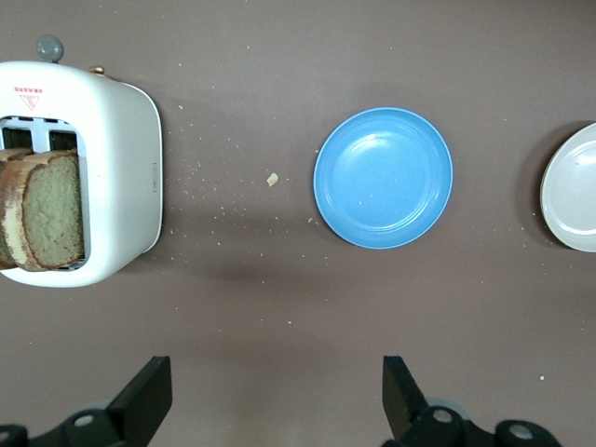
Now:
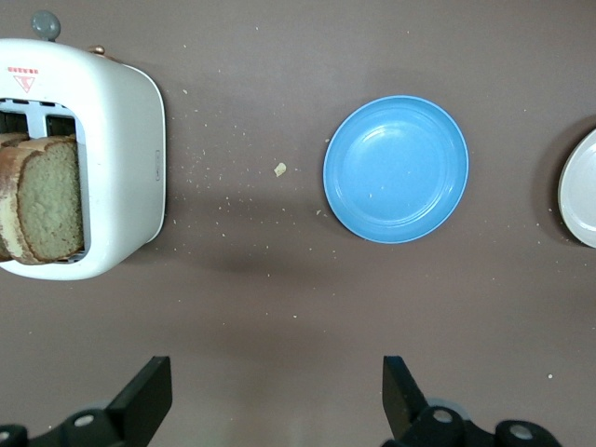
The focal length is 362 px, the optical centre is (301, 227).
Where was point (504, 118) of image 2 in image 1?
[485, 127]
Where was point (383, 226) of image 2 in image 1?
[372, 233]
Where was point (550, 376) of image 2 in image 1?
[543, 377]
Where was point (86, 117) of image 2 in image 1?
[86, 133]
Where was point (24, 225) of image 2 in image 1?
[28, 233]
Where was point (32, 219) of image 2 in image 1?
[35, 227]
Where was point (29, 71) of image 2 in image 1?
[34, 90]
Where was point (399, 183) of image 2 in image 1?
[387, 191]
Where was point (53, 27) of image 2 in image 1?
[57, 50]
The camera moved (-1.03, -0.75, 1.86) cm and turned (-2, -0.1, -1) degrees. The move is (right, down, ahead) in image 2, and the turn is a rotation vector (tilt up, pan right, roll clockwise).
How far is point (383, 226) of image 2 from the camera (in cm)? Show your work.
Match in image 1: (372, 233)
Lens distortion: small
With the camera's turn undone = (372, 233) rotated by (2, 0.1, 1) degrees = (373, 222)
Disparity in x = 373 - 383 = -10 px
Pixels from centre = 373 - 301 = 72 px
Depth = (focal length * move right - pixels from centre * move ahead) / disparity = (362 * (-1.03) - 72 * 1.86) / (-10) = (-372.86 - 133.92) / (-10) = -506.78 / (-10) = 50.7 cm
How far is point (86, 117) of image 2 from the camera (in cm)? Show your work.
Match in image 1: (86, 133)
Lens distortion: small
With the camera's turn undone = (86, 133) rotated by (2, 0.1, 1) degrees = (87, 116)
Disparity in x = 87 - 86 = 1 px, too small to triangulate
Depth by eye ~ 31.7 cm
